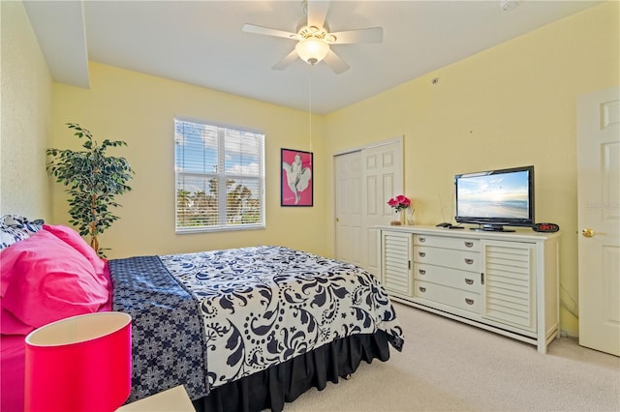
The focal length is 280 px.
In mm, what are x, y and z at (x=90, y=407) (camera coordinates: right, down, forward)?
(-489, 450, 621)

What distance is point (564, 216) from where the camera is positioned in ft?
8.03

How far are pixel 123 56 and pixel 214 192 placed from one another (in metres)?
1.85

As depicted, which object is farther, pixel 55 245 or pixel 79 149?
pixel 79 149

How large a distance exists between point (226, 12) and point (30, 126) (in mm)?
1752

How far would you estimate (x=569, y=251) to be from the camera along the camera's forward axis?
2422 millimetres

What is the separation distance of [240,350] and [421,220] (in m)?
2.82

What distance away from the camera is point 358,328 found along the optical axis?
1.90m

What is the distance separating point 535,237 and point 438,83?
2087 millimetres

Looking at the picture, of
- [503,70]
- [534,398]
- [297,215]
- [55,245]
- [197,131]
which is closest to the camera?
[55,245]

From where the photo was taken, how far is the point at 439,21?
2.45 metres

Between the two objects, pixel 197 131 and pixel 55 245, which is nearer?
pixel 55 245

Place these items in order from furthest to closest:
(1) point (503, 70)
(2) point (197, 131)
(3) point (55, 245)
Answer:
1. (2) point (197, 131)
2. (1) point (503, 70)
3. (3) point (55, 245)

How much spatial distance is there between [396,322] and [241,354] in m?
1.14

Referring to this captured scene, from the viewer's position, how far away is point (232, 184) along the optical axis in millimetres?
4145

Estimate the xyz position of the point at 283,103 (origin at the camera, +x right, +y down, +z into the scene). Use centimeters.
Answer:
(-42, -163, 444)

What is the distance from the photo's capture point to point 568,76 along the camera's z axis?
95.4 inches

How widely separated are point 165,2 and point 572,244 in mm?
3939

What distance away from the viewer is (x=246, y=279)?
180cm

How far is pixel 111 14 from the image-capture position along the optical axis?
7.76 feet

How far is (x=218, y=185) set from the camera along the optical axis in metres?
4.02

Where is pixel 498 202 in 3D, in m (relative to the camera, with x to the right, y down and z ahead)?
(1.78, -0.03, 2.63)
